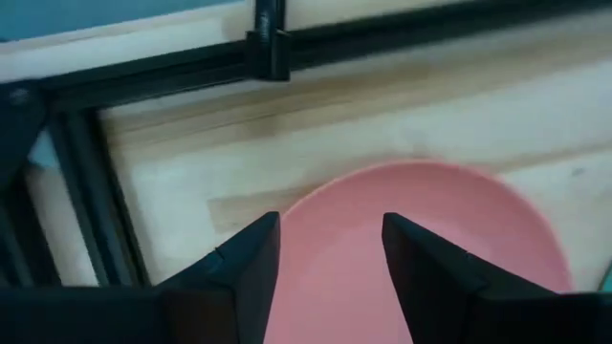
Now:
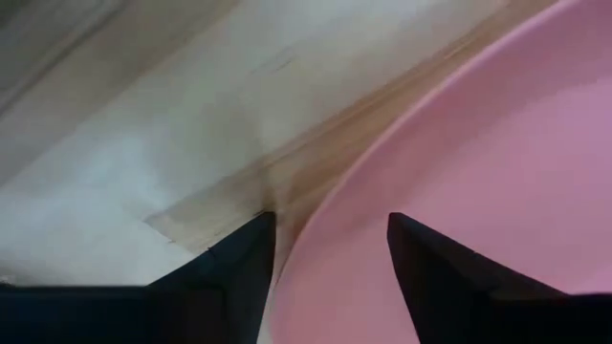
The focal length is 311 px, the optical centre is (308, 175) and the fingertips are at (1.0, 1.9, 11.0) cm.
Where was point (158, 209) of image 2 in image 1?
[217, 197]
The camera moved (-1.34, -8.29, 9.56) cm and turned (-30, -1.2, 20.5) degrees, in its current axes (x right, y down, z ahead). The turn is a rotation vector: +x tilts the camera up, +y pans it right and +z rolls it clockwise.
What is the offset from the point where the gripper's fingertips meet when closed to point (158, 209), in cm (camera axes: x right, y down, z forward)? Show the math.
Match in image 1: (217, 197)
Lens distortion: small
Corrected for the turn = (217, 197) rotated by (30, 1.2, -20.5) degrees = (201, 62)
Disparity in y = 62 - 209 = -147 px
Pixels from centre = 62 - 175 = -113 px
Depth = (focal length · move down - pixels from centre · move ahead) / disparity = (311 · (-8.29) - (-113) · 9.56) / (-147) = (-2578.19 - (-1080.28)) / (-147) = -1497.91 / (-147) = 10.2 cm
Right of the camera = (x - centre x) · depth / focal length = (158 - 308) · 10.2 / 311 = -4.9 cm
Down from the camera = (y - centre y) · depth / focal length = (209 - 175) · 10.2 / 311 = 1.1 cm
Offset = (right, down, depth) - fingertips = (-4.9, 1.1, 10.2) - (1.0, 1.9, 11.0) = (-5.9, -0.8, -0.8) cm
If I closed now, would that point be between the fingertips? no
